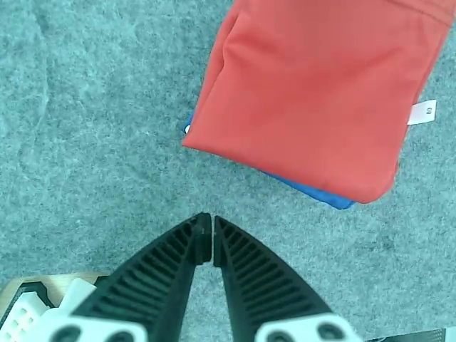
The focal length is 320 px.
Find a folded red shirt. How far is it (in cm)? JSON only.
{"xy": [321, 93], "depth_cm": 21.5}
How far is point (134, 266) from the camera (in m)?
0.10
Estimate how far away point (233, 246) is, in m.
0.11
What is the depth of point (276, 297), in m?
0.09
